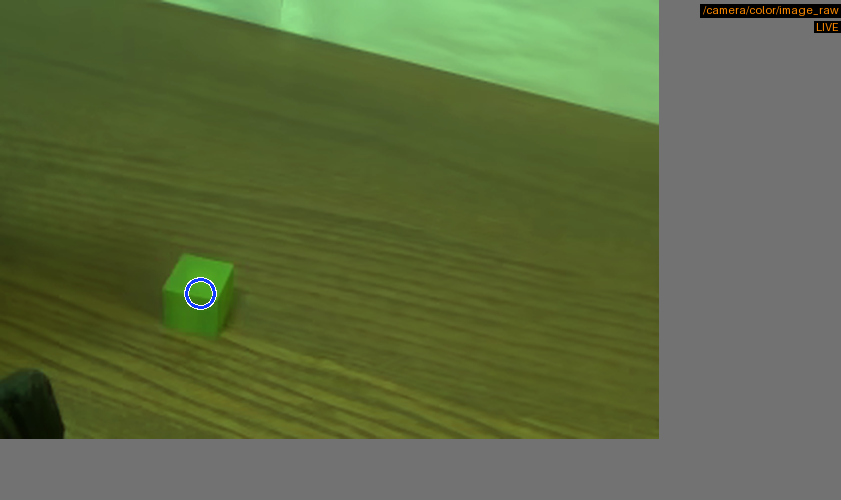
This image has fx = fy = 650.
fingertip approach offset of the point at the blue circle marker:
176 mm.
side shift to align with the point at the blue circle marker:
Left by 85 mm.
